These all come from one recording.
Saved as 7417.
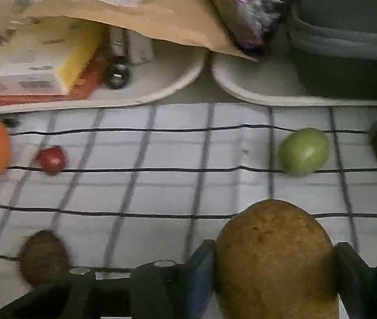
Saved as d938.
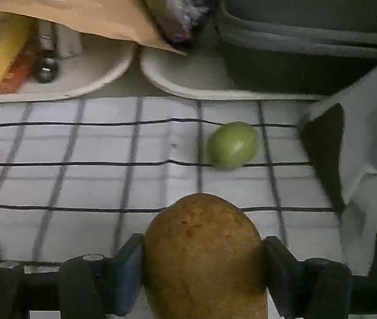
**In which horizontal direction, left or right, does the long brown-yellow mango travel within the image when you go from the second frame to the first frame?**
Right

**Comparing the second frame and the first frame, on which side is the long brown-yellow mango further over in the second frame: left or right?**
Left

